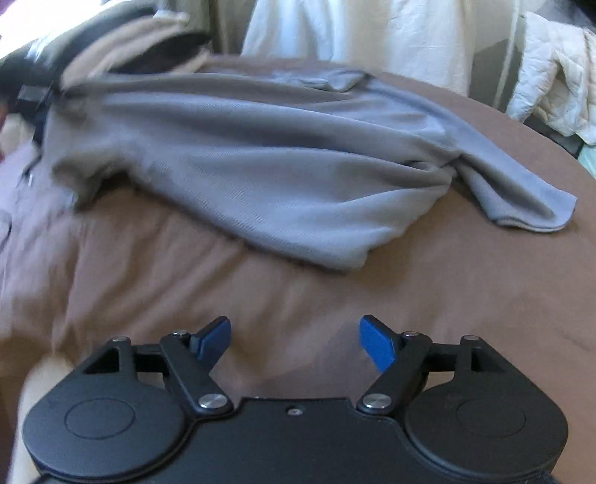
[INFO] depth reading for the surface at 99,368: 7 cm.
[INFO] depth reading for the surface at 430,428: 4 cm.
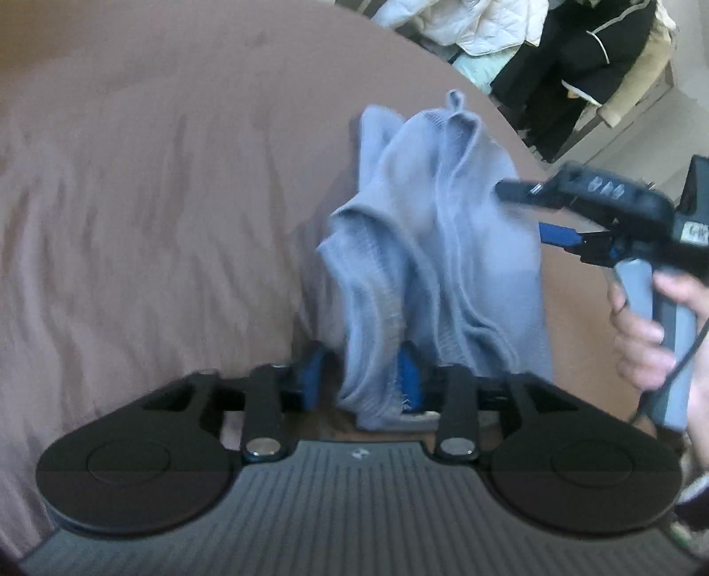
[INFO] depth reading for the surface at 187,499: 4 cm.
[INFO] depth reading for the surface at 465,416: 7 cm.
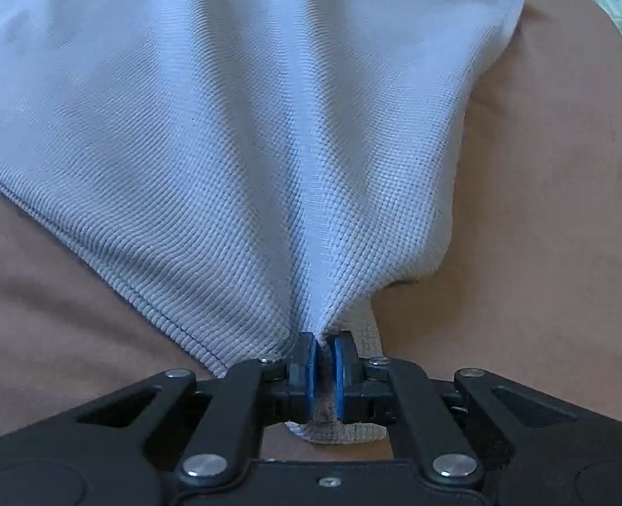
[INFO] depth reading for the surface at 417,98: 17 cm.
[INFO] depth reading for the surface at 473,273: 18 cm.
